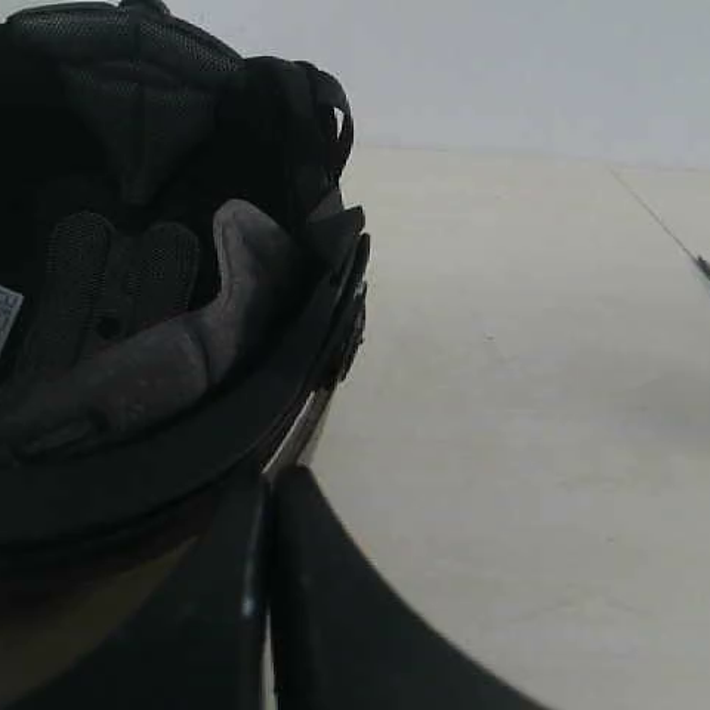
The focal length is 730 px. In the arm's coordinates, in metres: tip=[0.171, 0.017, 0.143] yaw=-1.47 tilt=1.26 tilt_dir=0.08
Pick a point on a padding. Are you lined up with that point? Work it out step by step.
Padding: pixel (107, 333)
Going straight down, the gripper lands: below the picture
Offset right in the picture ≈ -0.075 m
Offset up in the picture ≈ 0.206 m
Picture right, in the arm's axes = (cos(yaw), sin(yaw)) = (cos(-1.47), sin(-1.47)) = (0.101, -0.995)
Picture up, in the arm's axes = (-sin(yaw), cos(yaw)) = (0.995, 0.101)
Move = offset right × picture right + offset up × picture up = -0.075 × (0.101, -0.995) + 0.206 × (0.995, 0.101) = (0.197, 0.095) m
New position = tip + move = (0.171, 0.017) + (0.197, 0.095) = (0.368, 0.112) m
Length of the move = √(0.197² + 0.095²) = 0.219 m
Lined up (within 0.02 m)? 0.219 ≥ 0.02, so no
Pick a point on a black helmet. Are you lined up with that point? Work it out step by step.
Black helmet: pixel (92, 296)
Going straight down, the gripper lands: below the picture
Offset right in the picture ≈ -0.084 m
Offset up in the picture ≈ 0.222 m
Picture right, in the arm's axes = (cos(yaw), sin(yaw)) = (cos(-1.47), sin(-1.47)) = (0.101, -0.995)
Picture up, in the arm's axes = (-sin(yaw), cos(yaw)) = (0.995, 0.101)
Move = offset right × picture right + offset up × picture up = -0.084 × (0.101, -0.995) + 0.222 × (0.995, 0.101) = (0.212, 0.106) m
New position = tip + move = (0.171, 0.017) + (0.212, 0.106) = (0.383, 0.123) m
Length of the move = √(0.212² + 0.106²) = 0.237 m
Lined up (within 0.02 m)? 0.237 ≥ 0.02, so no
